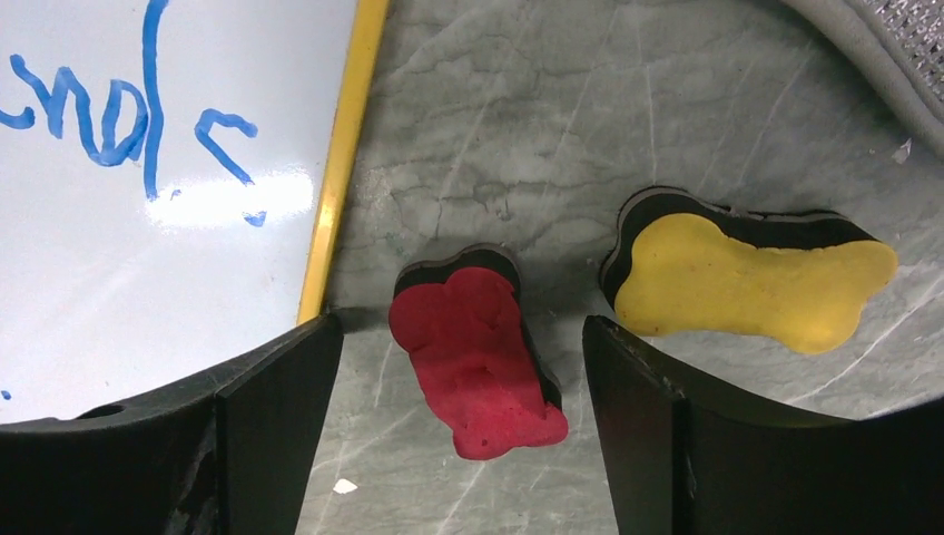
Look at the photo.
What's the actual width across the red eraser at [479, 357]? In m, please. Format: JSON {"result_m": 0.033}
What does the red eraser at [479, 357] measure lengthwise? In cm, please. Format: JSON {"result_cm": 6.0}
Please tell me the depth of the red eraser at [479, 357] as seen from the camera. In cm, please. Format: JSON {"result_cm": 13.1}
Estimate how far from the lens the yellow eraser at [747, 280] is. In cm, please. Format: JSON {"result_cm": 12.6}
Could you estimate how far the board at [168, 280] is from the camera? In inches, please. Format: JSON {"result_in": 5.4}
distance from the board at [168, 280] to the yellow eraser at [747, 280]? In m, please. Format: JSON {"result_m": 0.161}
